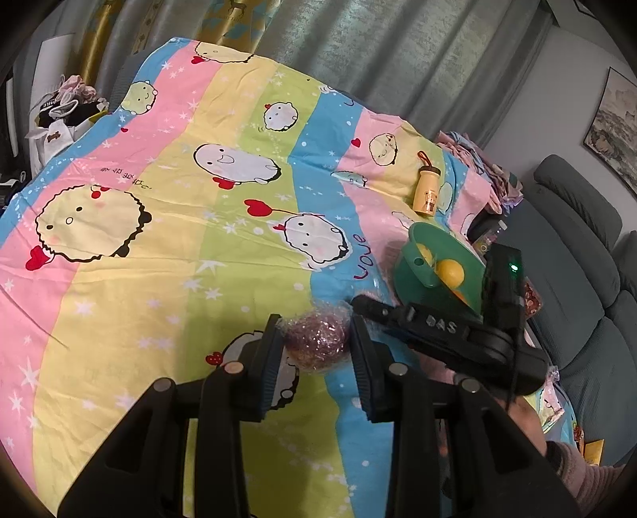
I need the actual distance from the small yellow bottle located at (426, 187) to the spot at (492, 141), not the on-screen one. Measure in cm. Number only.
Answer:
116.4
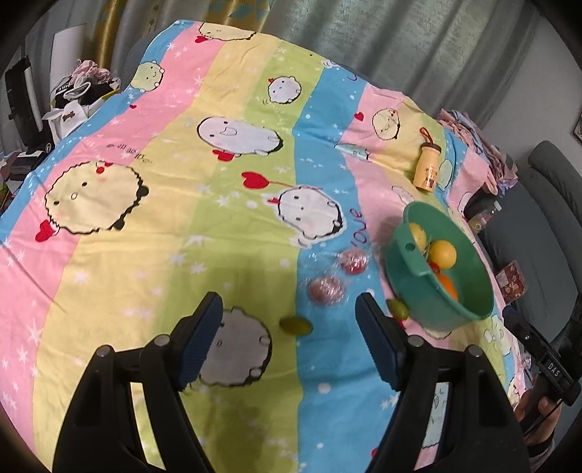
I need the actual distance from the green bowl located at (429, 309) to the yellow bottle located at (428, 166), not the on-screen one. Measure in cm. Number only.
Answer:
46.1
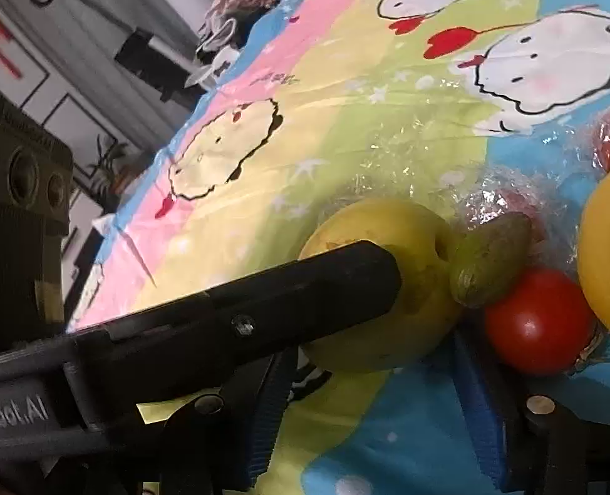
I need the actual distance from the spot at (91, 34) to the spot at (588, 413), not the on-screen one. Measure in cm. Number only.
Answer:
214.1
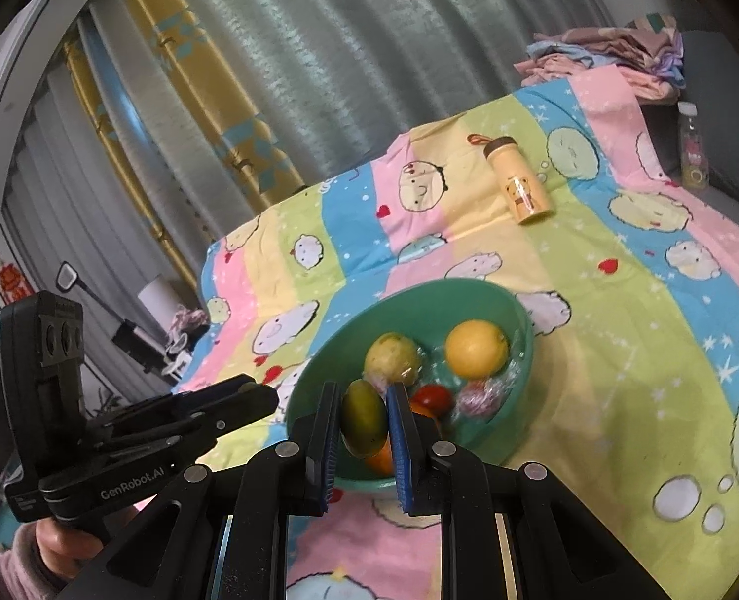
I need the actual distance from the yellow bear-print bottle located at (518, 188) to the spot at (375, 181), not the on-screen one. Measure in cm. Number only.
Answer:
27.8
